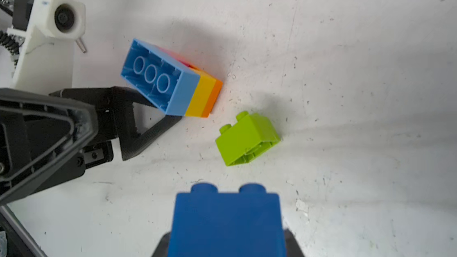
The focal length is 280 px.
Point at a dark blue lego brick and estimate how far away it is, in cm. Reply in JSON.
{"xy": [227, 245], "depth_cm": 7.3}
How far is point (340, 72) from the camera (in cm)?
18.1
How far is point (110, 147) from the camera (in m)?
0.275
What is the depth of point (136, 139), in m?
0.268
